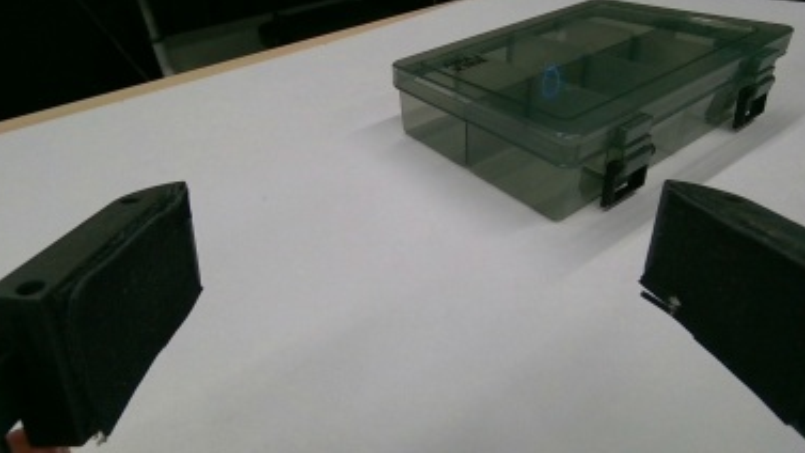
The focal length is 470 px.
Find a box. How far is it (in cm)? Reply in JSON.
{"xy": [596, 77], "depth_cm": 27.7}
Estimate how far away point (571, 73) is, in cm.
27.5
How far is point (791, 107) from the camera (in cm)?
28.9
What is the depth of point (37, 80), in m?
1.674
